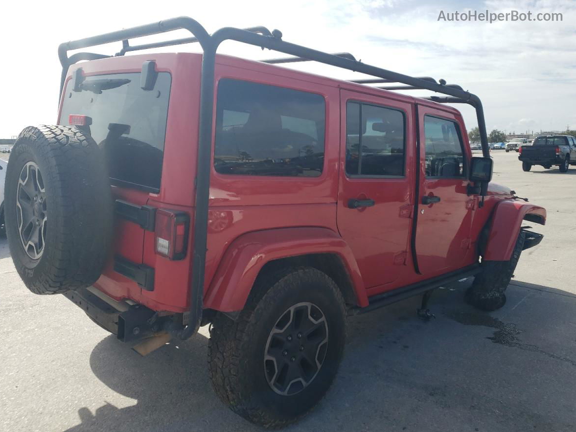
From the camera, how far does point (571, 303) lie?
5.13 meters

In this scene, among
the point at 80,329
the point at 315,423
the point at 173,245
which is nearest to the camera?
the point at 173,245

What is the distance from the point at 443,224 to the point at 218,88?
249cm

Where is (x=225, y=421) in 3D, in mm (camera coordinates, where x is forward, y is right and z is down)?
(2840, -374, 1225)

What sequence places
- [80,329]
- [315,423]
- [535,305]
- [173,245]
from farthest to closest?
[535,305] > [80,329] > [315,423] > [173,245]

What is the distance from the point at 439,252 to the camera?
4.17m

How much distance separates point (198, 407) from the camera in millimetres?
2975

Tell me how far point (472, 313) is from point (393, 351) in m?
1.39

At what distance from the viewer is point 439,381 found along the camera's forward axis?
11.2 feet

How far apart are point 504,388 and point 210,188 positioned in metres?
2.52

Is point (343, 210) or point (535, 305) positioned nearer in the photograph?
point (343, 210)

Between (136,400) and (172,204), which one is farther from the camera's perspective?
(136,400)

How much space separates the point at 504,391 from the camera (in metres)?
3.31

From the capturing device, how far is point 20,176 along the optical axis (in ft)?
8.93

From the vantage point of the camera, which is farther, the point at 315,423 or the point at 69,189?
the point at 315,423

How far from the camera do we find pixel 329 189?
304cm

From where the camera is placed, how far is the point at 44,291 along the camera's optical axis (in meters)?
2.54

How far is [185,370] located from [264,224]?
4.67 feet

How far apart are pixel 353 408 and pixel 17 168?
8.22ft

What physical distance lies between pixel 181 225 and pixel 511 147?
6830 cm

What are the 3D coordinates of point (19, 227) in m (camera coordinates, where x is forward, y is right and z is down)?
(2.77, -1.57, 0.07)

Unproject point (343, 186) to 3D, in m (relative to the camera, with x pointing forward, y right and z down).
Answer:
(3.14, 0.37, -0.20)

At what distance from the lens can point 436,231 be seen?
4058mm
